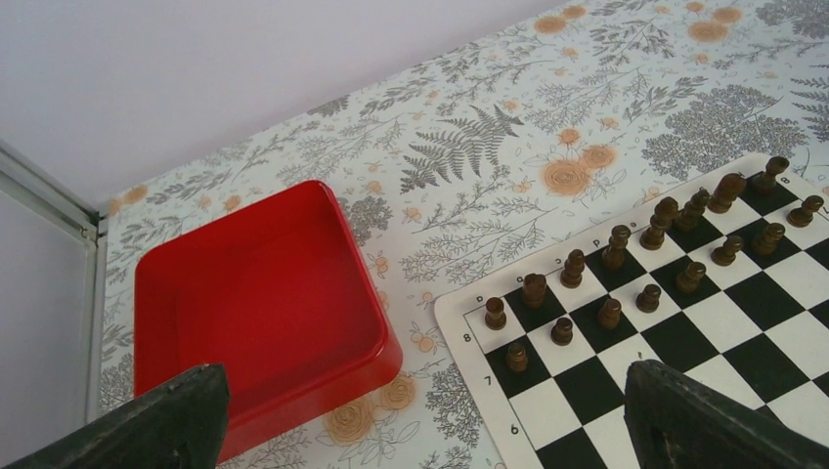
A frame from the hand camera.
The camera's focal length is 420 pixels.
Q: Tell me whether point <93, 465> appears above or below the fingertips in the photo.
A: below
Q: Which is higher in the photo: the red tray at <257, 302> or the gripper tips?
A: the red tray at <257, 302>
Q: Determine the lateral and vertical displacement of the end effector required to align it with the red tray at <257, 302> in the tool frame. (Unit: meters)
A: left: 0.15, down: 0.15
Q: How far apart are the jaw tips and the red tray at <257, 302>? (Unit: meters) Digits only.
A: 0.33
